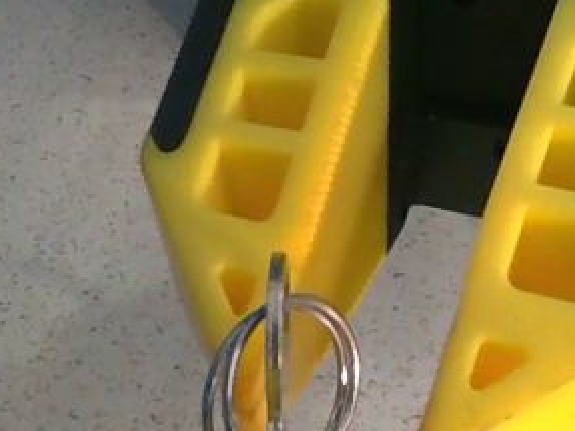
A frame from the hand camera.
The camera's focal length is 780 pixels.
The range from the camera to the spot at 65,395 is 29.7 centimeters.
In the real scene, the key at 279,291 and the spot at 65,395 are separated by 23.9 centimeters, point to point.
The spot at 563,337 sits 8.1 centimeters from the camera.
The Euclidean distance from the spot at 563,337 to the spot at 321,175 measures 3.5 centimeters.
